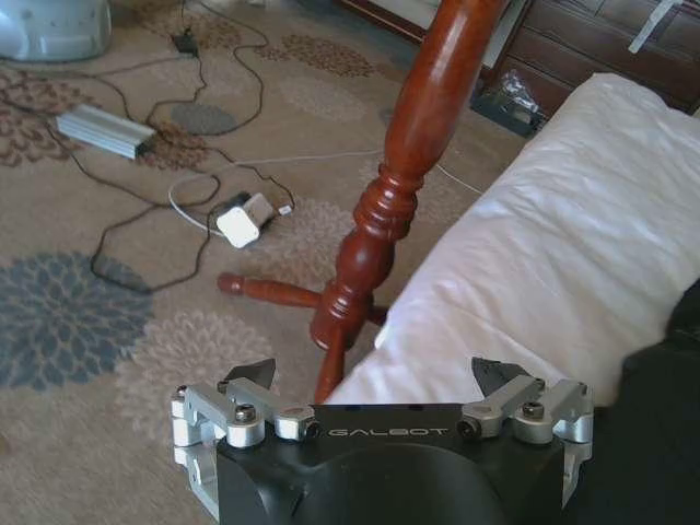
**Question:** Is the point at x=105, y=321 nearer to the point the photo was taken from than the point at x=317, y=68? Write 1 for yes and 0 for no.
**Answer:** 1

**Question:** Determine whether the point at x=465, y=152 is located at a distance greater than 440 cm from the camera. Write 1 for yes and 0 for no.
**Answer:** 0

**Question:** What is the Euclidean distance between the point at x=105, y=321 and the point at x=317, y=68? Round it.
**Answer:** 198 cm

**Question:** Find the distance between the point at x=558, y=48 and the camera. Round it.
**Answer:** 264 cm

